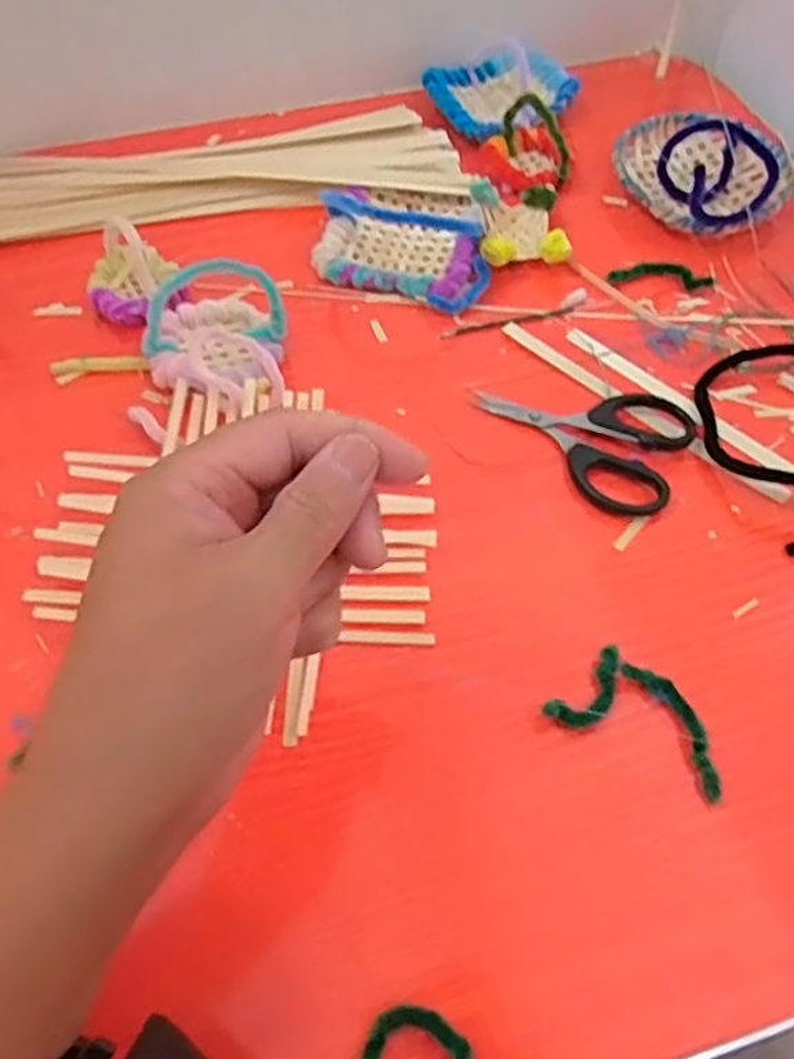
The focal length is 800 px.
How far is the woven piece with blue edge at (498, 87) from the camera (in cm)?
55.8
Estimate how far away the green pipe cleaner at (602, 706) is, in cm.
32.7
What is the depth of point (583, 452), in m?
0.397
